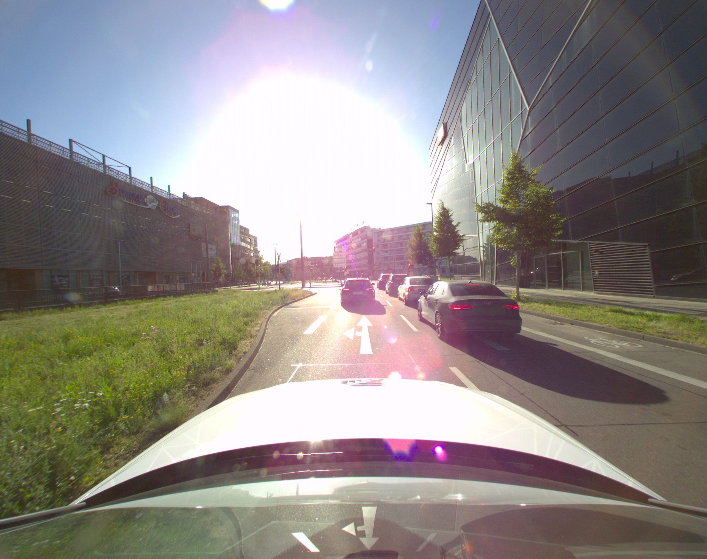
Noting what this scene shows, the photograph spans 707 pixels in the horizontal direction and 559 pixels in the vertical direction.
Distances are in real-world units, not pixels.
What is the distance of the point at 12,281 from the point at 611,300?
2500 inches

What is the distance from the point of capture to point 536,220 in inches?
419

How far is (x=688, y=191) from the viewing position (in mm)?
9480

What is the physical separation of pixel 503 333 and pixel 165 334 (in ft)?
28.0

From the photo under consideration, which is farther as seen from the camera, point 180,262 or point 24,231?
point 180,262

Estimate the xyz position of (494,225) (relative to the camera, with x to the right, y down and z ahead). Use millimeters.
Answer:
(6337, -2432, 12331)

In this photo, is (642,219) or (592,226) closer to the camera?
(642,219)

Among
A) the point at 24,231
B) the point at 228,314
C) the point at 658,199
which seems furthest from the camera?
the point at 24,231

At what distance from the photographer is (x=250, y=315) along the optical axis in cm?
981

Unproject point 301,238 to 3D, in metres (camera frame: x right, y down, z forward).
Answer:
(-9.71, -6.65, 45.28)

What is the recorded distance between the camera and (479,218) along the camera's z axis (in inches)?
500

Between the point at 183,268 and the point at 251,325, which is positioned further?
the point at 183,268

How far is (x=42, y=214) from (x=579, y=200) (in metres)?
62.2

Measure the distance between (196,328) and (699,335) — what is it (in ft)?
37.4

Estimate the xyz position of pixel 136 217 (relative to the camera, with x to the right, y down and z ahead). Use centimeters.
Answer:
(-4624, -1230, 5508)

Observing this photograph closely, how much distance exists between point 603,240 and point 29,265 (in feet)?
204

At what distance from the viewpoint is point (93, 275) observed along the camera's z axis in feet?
149

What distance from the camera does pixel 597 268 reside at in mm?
13358

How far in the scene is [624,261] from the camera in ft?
39.4

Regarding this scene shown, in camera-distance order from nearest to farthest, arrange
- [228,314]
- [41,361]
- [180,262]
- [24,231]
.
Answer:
[41,361], [228,314], [24,231], [180,262]

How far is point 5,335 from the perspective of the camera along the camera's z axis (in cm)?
754

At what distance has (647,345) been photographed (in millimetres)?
5310

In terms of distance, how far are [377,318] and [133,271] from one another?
6378 centimetres
